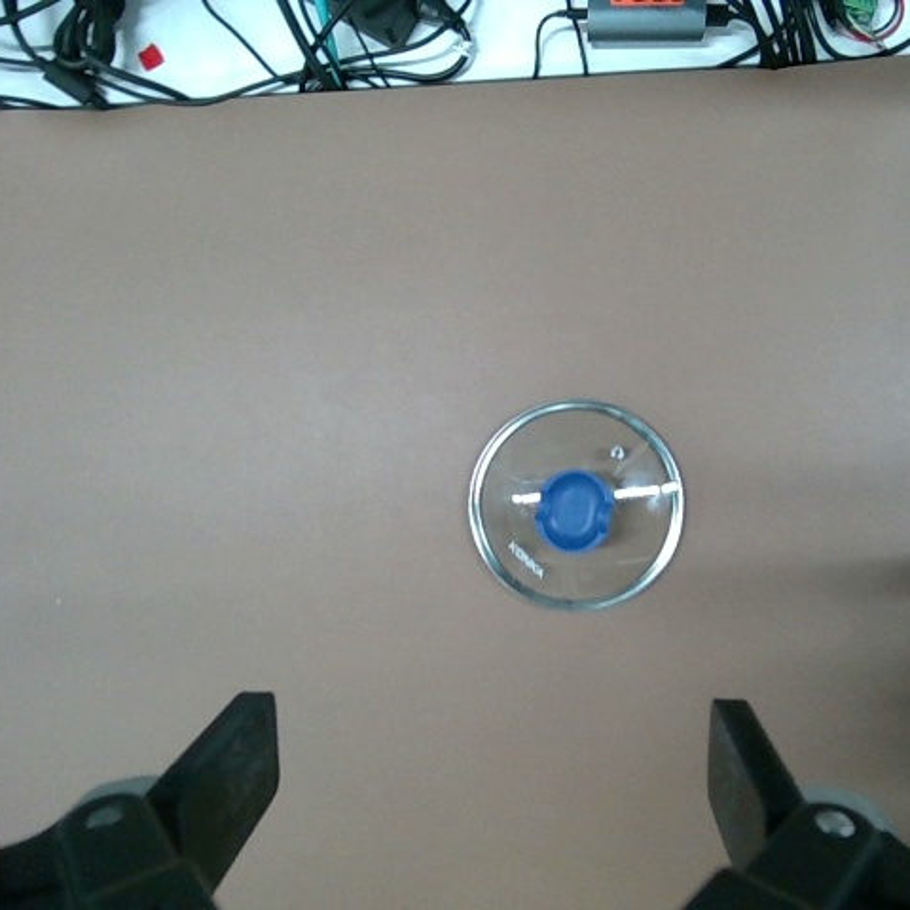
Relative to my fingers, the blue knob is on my right.
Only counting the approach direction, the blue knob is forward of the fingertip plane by 374 mm.
